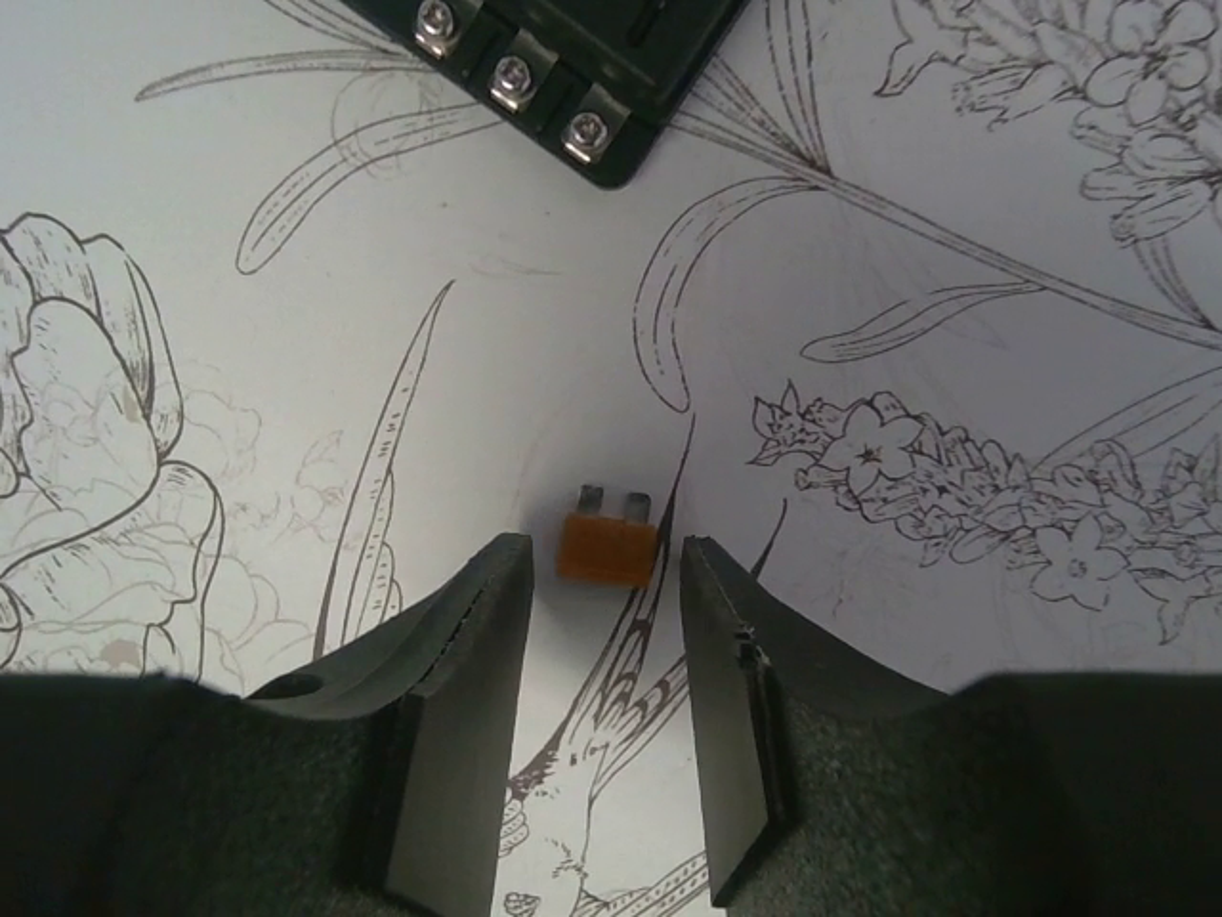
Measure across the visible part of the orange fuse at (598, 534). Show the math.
True span ≈ 1.9 cm
Opposite edges: (563, 529), (656, 543)
Apparent span = √((656 − 563)² + (543 − 529)²) = 94 px
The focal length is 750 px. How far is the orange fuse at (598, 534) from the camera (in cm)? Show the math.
Depth = focal length × true span / apparent span = 750 × 1.9 / 94 = 15.2 cm
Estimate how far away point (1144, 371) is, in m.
0.15
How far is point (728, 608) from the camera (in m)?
0.10
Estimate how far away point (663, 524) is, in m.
0.15
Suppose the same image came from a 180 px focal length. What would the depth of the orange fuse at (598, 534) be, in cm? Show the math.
Depth = focal length × true span / apparent span = 180 × 1.9 / 94 = 3.6 cm
